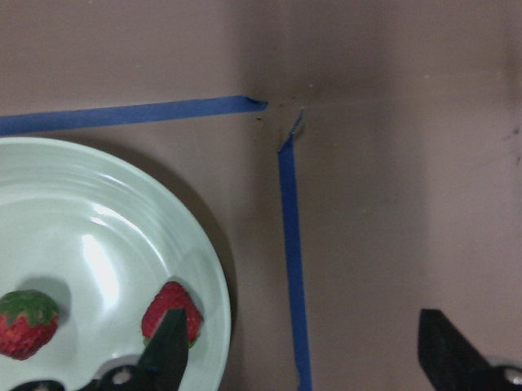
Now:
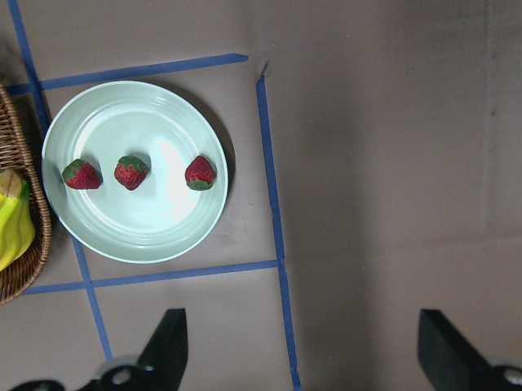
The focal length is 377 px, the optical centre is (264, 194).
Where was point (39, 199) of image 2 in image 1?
out of view
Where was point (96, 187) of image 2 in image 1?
out of view
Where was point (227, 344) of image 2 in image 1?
out of view
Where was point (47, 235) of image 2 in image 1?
out of view
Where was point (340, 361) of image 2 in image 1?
out of view
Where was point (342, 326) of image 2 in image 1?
out of view
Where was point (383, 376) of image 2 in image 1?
out of view
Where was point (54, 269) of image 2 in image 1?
out of view
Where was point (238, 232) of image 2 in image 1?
out of view
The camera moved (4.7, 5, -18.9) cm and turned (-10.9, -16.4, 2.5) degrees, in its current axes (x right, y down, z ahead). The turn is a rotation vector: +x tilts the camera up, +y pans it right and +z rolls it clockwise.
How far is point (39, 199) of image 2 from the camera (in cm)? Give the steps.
Same point in image 1: out of view, so can't triangulate
Depth by eye ≈ 39.1 cm
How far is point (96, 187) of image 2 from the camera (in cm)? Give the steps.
Same point in image 1: out of view, so can't triangulate
Depth by eye ≈ 41.4 cm
